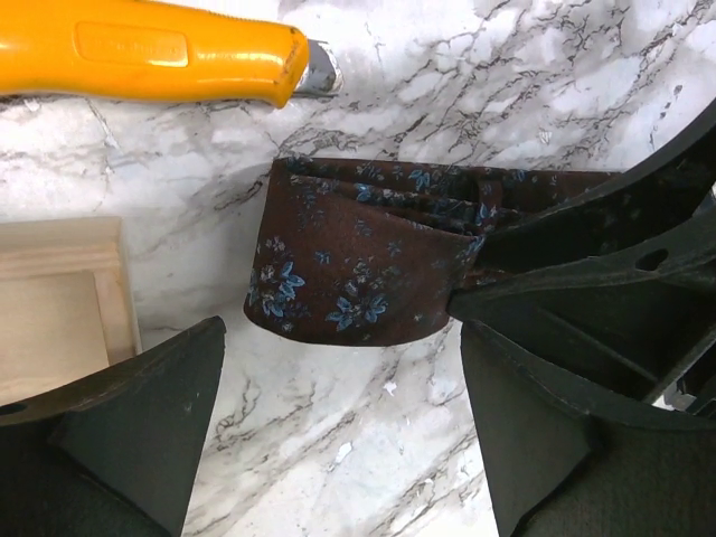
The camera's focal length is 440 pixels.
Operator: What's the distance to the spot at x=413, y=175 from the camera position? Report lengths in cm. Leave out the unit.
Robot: 19.9
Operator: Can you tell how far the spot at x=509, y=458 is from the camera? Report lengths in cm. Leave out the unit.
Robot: 10.2
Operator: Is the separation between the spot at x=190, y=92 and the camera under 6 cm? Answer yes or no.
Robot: no
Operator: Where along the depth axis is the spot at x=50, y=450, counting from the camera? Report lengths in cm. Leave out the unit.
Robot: 6.6
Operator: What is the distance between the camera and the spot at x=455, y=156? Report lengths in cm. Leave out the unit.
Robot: 21.7
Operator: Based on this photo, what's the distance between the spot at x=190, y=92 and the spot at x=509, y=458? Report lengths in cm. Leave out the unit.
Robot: 14.4
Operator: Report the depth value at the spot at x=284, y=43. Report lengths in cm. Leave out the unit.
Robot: 15.3
